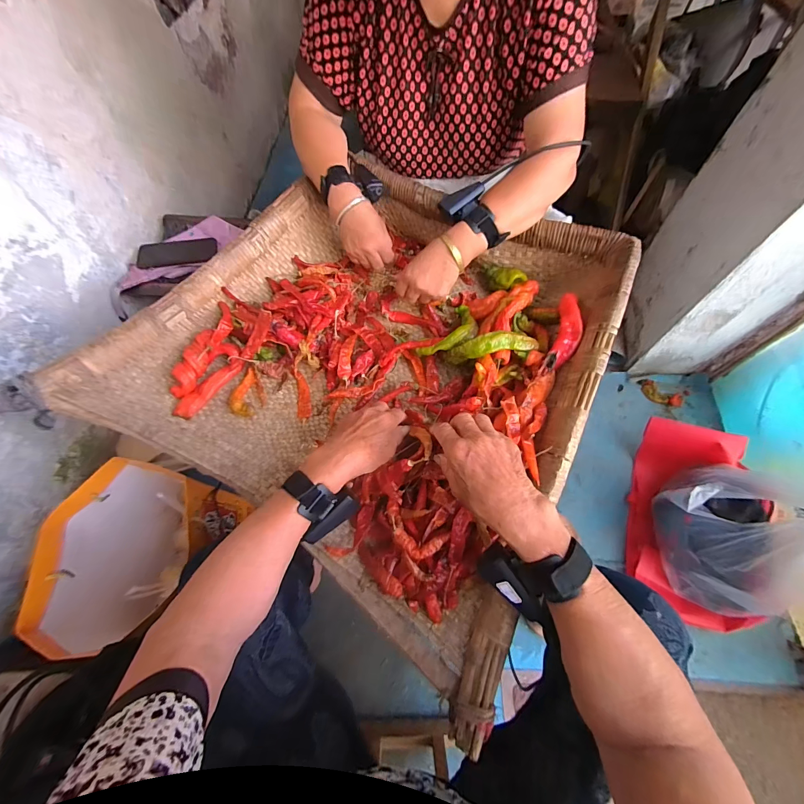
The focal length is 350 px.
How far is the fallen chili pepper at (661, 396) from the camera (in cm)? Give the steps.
Endpoints: (638, 382), (685, 397)
Physical span ≈ 13.2 cm
Span in pixels = √((685 - 638)² + (397 - 382)²) = 49 px
Distance = focal length · physical span / span in pixels = 350 · 13.2 / 49 = 94.3 cm
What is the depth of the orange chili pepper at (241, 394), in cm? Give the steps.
Endpoints: (249, 366), (243, 416)
Physical span ≈ 7.7 cm
Span in pixels = √((249 - 243)² + (416 - 366)²) = 50 px
Distance = focal length · physical span / span in pixels = 350 · 7.7 / 50 = 53.9 cm
